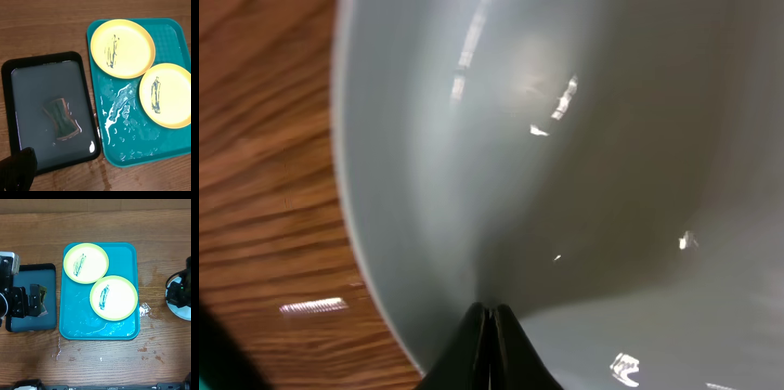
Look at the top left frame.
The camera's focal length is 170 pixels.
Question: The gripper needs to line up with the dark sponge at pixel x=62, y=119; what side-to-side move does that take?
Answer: Around 14.3 cm to the left.

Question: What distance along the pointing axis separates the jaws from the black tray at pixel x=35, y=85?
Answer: The black tray at pixel x=35, y=85: 32.9 cm.

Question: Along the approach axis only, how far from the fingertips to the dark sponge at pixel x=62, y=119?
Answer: Something like 28.5 cm.

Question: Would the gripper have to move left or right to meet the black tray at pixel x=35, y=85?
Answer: Left, that's it.

